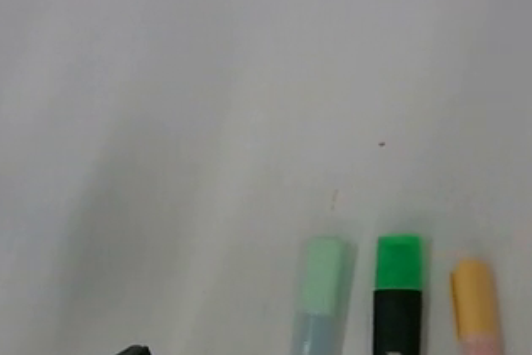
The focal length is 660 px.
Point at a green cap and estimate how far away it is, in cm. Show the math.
Pixel: (399, 259)
Edges: (400, 289), (402, 233)
Size in pixels = sqrt((402 - 400)^2 + (289 - 233)^2) = 56 px
True size: about 3.2 cm
Depth = focal length * true size / size in pixels = 660 * 3.2 / 56 = 37.7 cm
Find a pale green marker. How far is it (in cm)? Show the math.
Pixel: (313, 342)
Edges: (293, 337), (340, 344)
Size in pixels = sqrt((340 - 293)^2 + (344 - 337)^2) = 48 px
True size: about 2.8 cm
Depth = focal length * true size / size in pixels = 660 * 2.8 / 48 = 38.5 cm
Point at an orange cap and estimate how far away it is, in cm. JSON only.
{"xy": [472, 294], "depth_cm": 35.2}
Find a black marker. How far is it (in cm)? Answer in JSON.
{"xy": [399, 354], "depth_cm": 35.7}
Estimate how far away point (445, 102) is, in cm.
40.5
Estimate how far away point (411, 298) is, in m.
0.364
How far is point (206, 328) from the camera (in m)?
0.402
